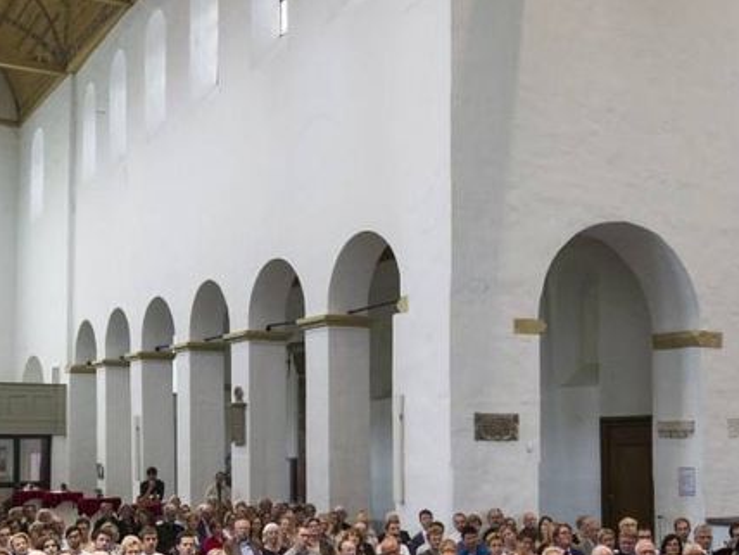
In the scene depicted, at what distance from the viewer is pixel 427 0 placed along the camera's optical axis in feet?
46.7

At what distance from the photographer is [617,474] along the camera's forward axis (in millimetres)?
17615

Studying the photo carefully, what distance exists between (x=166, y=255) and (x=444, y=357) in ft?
31.1

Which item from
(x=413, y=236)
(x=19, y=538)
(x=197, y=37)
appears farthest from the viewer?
(x=197, y=37)

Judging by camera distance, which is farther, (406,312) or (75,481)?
(75,481)

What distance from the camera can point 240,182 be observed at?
18981 millimetres

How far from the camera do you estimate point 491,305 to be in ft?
45.0

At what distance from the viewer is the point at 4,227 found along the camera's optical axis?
102ft

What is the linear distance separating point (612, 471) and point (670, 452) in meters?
2.40

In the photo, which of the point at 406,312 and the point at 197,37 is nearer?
the point at 406,312

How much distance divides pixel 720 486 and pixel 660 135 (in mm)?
4555

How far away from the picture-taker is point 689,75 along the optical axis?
51.2 ft

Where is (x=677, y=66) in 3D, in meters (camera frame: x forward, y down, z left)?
(15.51, -2.71, -3.98)

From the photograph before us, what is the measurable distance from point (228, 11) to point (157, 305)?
5.82 meters

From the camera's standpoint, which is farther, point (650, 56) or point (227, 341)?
point (227, 341)

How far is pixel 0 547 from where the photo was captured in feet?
32.0

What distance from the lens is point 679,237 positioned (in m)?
15.2

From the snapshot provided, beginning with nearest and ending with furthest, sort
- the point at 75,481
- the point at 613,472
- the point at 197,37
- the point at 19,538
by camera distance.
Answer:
the point at 19,538, the point at 613,472, the point at 197,37, the point at 75,481

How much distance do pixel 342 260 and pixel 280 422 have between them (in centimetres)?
351

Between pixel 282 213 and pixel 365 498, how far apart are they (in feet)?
14.4

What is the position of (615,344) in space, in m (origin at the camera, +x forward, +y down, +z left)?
(17.99, 1.03, -3.74)

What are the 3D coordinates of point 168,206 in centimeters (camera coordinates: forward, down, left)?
(2170, -127, 365)

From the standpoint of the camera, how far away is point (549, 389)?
18.9 m
